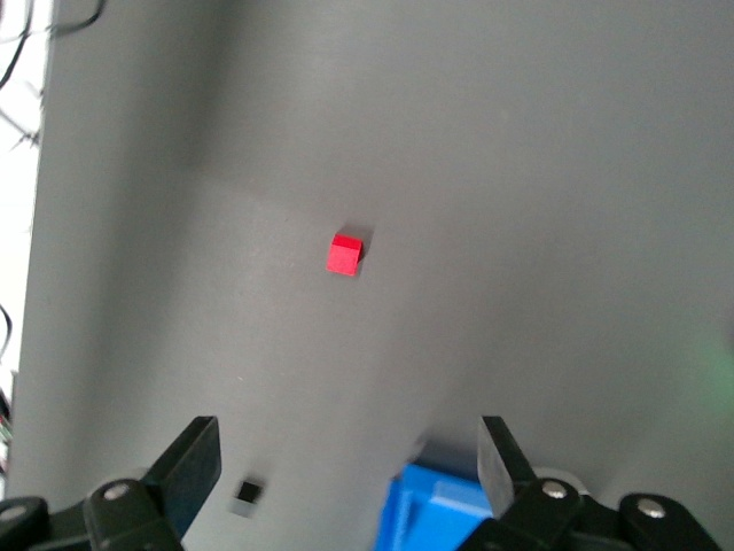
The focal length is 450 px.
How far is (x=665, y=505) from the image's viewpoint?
96mm

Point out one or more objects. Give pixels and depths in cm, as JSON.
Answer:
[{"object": "red cube", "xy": [344, 255], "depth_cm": 54.1}, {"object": "black cube", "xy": [244, 495], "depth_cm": 71.4}]

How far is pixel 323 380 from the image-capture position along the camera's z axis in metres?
0.647

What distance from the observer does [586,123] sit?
0.507m

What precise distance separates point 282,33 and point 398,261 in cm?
29.7

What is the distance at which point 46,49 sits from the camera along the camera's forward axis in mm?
520

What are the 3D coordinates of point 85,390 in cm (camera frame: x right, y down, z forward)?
(-43.8, 17.5, 67.6)

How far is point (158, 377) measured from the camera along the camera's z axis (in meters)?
0.660

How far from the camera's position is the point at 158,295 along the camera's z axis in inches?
24.08

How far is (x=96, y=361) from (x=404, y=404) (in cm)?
46.1

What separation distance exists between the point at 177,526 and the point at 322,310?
0.487m

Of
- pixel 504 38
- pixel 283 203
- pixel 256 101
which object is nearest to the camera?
pixel 504 38

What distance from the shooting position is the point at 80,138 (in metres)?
0.543

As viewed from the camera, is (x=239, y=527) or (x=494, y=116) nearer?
(x=494, y=116)

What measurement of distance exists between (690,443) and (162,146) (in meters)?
0.848

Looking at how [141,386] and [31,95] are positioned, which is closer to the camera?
[31,95]

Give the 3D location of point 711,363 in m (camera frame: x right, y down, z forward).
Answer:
(0.471, 0.119, 0.607)

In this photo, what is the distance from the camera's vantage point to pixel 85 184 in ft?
1.848
